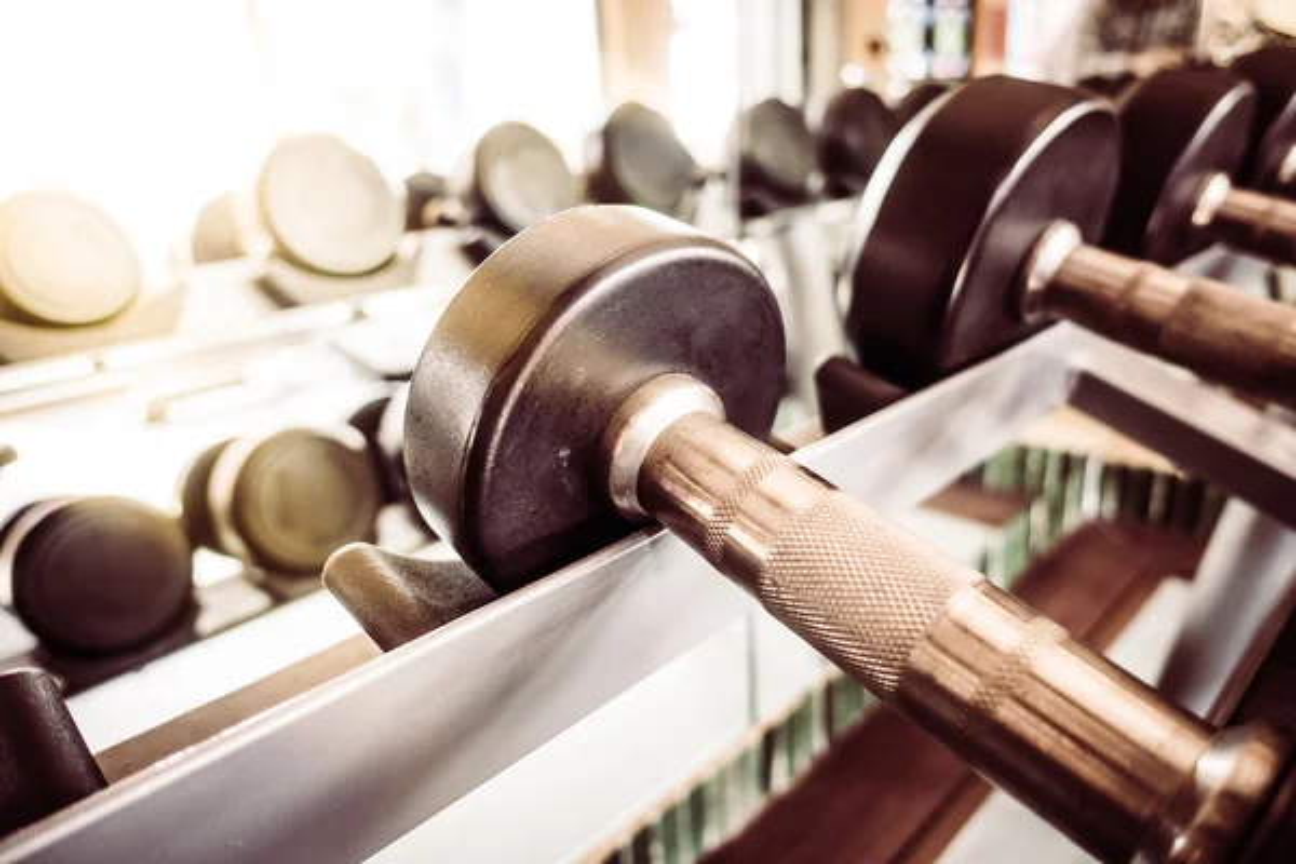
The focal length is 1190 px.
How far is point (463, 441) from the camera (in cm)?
45.0
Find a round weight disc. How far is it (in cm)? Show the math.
Location: (575, 376)
Edge pixels: (424, 515), (718, 243)
Size in the image = sqrt((718 - 424)^2 + (515 - 243)^2) = 401 px
Physical size: about 15.6 cm
Distance = focal length * physical size / size in the image = 1190 * 15.6 / 401 = 46.3 cm
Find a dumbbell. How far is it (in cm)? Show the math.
Location: (284, 497)
Edge pixels: (184, 508), (381, 487)
Size in the image = sqrt((381 - 184)^2 + (508 - 487)^2) = 198 px
Physical size: about 15.5 cm
Distance = focal length * physical size / size in the image = 1190 * 15.5 / 198 = 93.2 cm
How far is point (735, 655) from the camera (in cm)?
121.2
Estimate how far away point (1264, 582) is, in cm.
84.1
